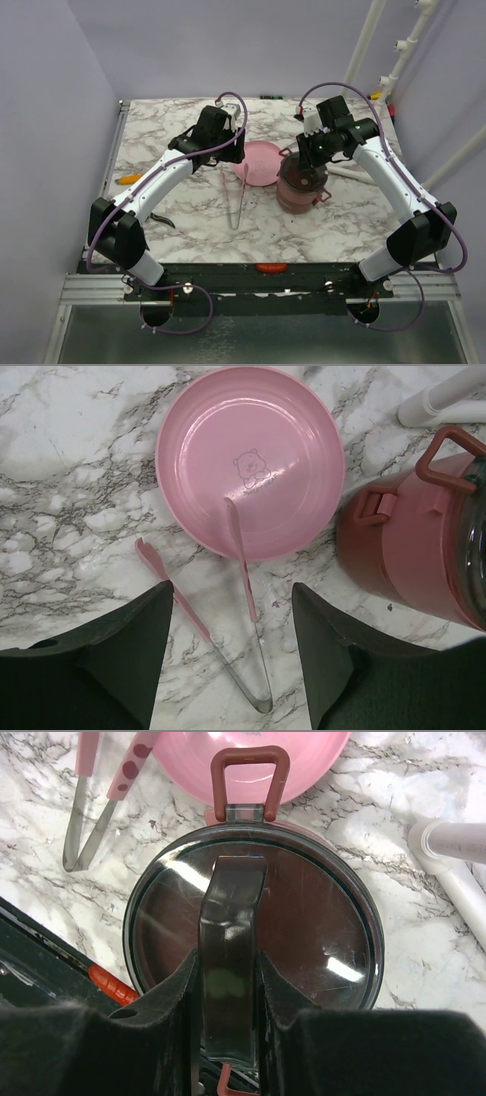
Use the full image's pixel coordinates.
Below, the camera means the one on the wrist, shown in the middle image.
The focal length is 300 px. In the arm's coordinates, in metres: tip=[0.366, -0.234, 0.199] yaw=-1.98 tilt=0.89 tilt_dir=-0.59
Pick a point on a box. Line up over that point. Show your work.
Box: at (410, 555)
Going straight down, the gripper lands at: (201, 568)
Offset right in the image ≈ 0.146 m
Offset up in the image ≈ 0.016 m
Image right, in the arm's axes = (cos(yaw), sin(yaw)) = (cos(-1.98), sin(-1.98)) = (-0.398, -0.917)
Image up, in the arm's axes = (-sin(yaw), cos(yaw)) = (0.917, -0.398)
Move = offset right × image right + offset up × image up = 0.146 × (-0.398, -0.917) + 0.016 × (0.917, -0.398) = (-0.043, -0.140) m
Target = tip + move = (0.366, -0.234) + (-0.043, -0.140) = (0.323, -0.374) m
Length of the move = √((-0.043)² + (-0.140)²) = 0.146 m
Lined up before the move (within 0.02 m)? 0.146 ≥ 0.02, so no
